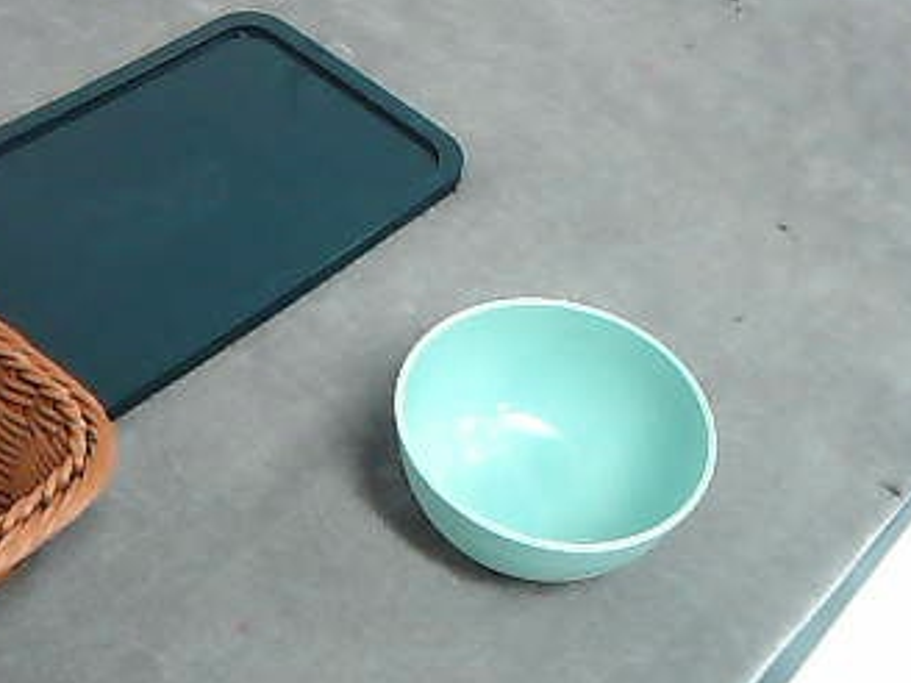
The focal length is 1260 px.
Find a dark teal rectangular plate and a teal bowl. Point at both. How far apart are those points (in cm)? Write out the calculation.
Dark teal rectangular plate: pixel (159, 209), depth ≈ 57.2 cm
Teal bowl: pixel (554, 431), depth ≈ 50.9 cm
Difference across the image ≈ 20.1 cm
Depth difference = 57.2 − 50.9 = 6.3 cm
Total distance = √(difference across the image² + depth difference²) = √(20.1² + 6.3²) = 21.1 cm
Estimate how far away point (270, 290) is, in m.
0.551
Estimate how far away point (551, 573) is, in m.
0.459
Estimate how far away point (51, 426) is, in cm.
42.7
